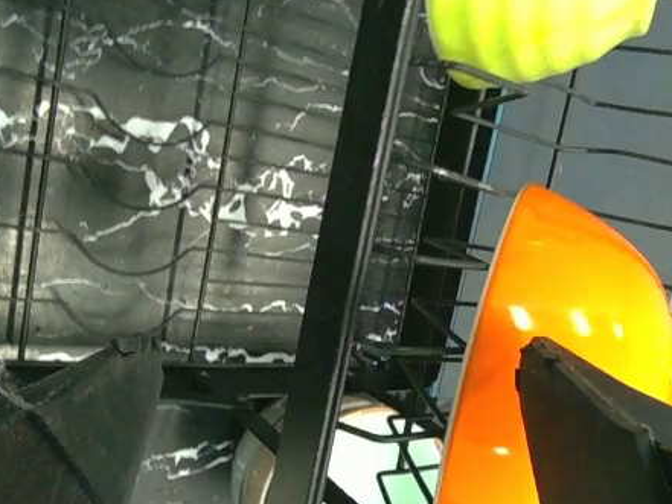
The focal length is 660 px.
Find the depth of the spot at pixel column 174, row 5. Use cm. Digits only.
36.3
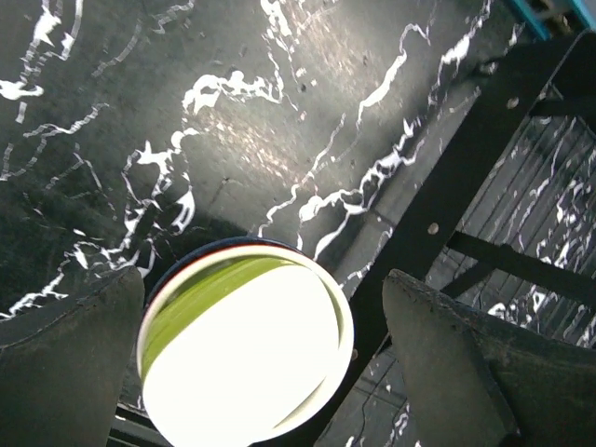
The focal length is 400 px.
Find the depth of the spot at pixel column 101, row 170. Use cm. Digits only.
23.3
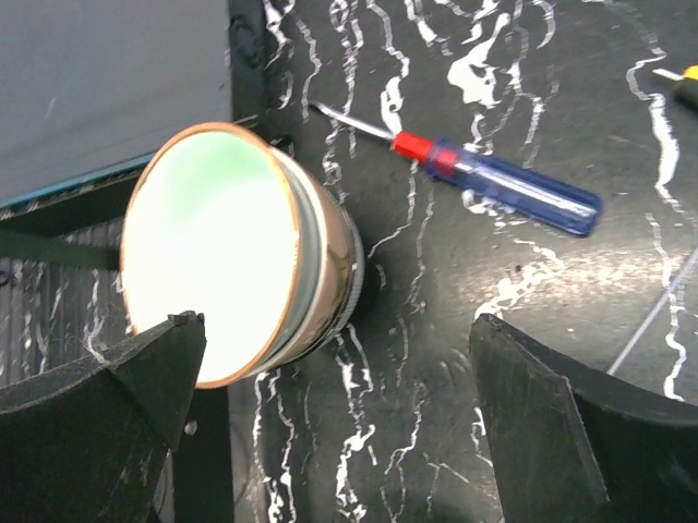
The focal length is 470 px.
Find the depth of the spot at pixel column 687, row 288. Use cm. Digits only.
22.2
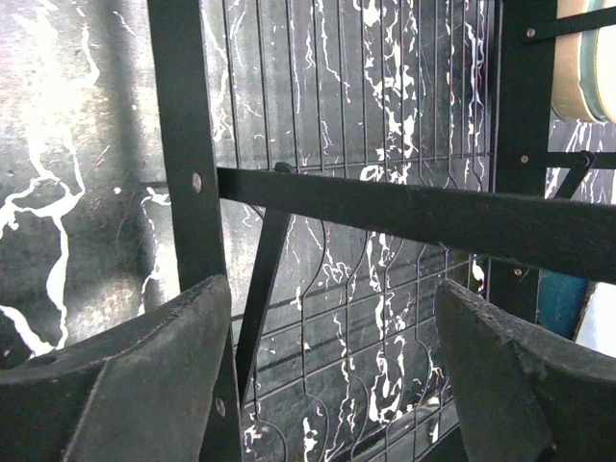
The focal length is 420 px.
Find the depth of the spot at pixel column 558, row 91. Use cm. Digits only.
30.9
